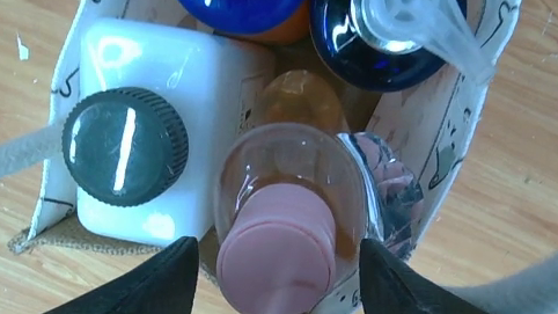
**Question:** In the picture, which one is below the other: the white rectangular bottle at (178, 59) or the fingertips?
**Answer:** The fingertips

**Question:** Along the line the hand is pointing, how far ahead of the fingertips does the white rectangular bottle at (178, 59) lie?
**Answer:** 1.6 in

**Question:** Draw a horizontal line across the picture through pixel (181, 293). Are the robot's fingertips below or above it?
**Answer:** Above

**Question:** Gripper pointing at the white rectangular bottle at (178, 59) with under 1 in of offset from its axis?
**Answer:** No

